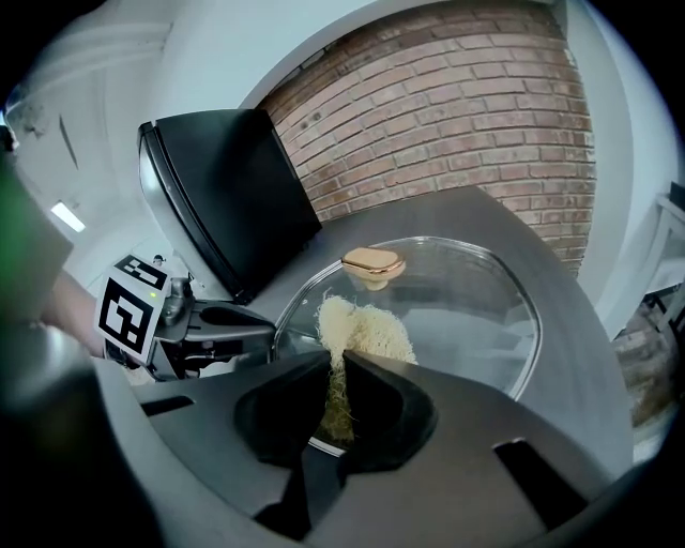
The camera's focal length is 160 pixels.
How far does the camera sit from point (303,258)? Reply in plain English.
Its depth is about 45.7 centimetres.
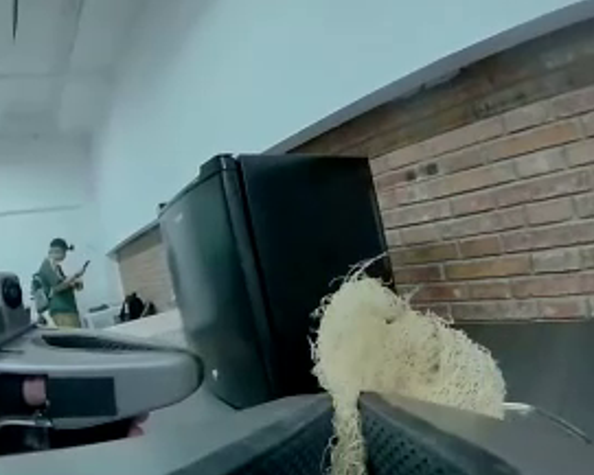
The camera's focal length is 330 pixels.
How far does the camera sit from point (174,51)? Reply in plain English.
Its depth is about 180.4 centimetres.
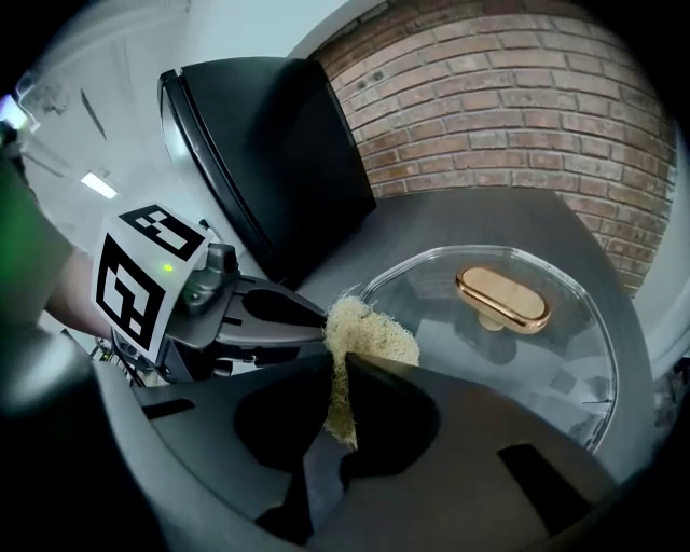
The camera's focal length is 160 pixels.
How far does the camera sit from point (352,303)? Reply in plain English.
Its depth is about 12.4 centimetres.
